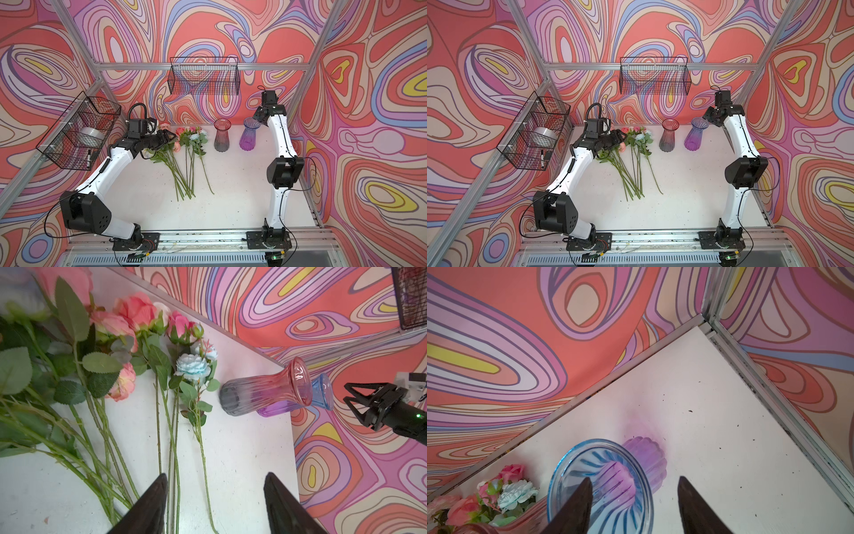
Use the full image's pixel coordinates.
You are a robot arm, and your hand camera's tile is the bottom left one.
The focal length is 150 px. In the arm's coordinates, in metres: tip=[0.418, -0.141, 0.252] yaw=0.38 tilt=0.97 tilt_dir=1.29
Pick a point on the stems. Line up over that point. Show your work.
Stems: at (158, 427)
Going straight down, the gripper lands at: (123, 454)
Error right in the image ≈ 0.050 m
Error up in the image ≈ 0.046 m
Image right, in the arm's axes = (cos(yaw), sin(yaw)) = (cos(0.38), sin(0.38)) = (0.929, 0.371)
Image up, in the arm's axes = (-sin(yaw), cos(yaw)) = (-0.371, 0.929)
Move = error right × image right + error up × image up = 0.050 × (0.929, 0.371) + 0.046 × (-0.371, 0.929) = (0.029, 0.061) m
Goal = tip + move = (0.418, -0.141) + (0.029, 0.061) = (0.447, -0.080) m
Length of the move = √(0.029² + 0.061²) = 0.068 m
Already lined up (within 0.02 m)? 0.068 ≥ 0.02, so no
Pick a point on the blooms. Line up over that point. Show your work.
Blooms: at (136, 309)
Going straight down, the gripper lands at: (123, 454)
Error right in the image ≈ -0.023 m, after correcting for the viewing angle (in raw pixels, the point is right of the landing spot)
Error up in the image ≈ 0.228 m
Image right, in the arm's axes = (cos(yaw), sin(yaw)) = (cos(0.38), sin(0.38)) = (0.929, 0.371)
Image up, in the arm's axes = (-sin(yaw), cos(yaw)) = (-0.371, 0.929)
Move = error right × image right + error up × image up = -0.023 × (0.929, 0.371) + 0.228 × (-0.371, 0.929) = (-0.106, 0.203) m
Goal = tip + move = (0.418, -0.141) + (-0.106, 0.203) = (0.312, 0.062) m
Length of the move = √((-0.106)² + 0.203²) = 0.229 m
Already lined up (within 0.02 m)? 0.229 ≥ 0.02, so no
